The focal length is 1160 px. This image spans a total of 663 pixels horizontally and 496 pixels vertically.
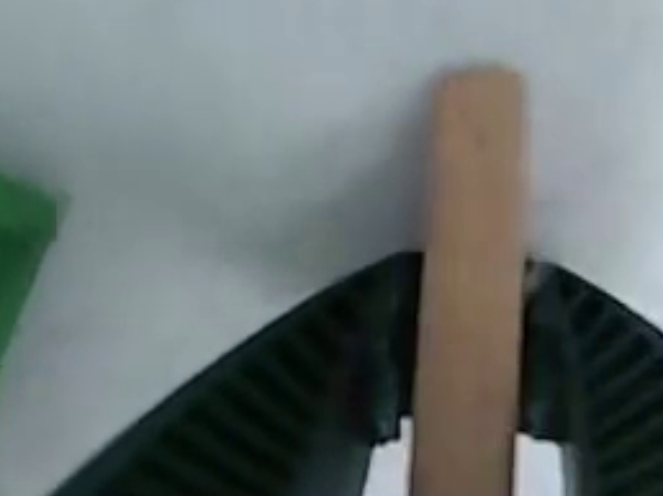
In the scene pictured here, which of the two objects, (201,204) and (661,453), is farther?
(201,204)

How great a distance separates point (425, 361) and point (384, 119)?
0.024 meters

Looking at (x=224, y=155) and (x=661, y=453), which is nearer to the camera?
(x=661, y=453)

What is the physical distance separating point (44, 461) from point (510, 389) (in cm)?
5.3

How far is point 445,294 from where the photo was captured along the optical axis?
0.111 meters

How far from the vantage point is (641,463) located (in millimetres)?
95

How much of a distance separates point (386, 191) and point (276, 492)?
3.3 cm

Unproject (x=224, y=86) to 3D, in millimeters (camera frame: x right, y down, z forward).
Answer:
(-10, -16, 113)

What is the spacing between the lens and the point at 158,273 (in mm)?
122

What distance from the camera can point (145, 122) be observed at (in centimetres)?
11.5

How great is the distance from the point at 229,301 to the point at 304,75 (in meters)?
0.025

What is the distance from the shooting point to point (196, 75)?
4.44 inches

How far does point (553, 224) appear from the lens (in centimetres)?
11.5

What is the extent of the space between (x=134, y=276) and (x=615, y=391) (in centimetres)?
5.0

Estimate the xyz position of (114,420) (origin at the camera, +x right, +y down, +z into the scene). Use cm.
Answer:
(-2.2, 1.8, 13.0)

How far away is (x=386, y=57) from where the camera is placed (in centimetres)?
11.0

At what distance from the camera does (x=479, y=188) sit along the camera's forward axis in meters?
0.111

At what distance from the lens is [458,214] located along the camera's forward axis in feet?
0.364

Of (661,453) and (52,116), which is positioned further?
(52,116)

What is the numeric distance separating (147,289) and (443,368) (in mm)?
32

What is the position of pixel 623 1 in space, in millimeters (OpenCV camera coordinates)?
(27, -23, 105)
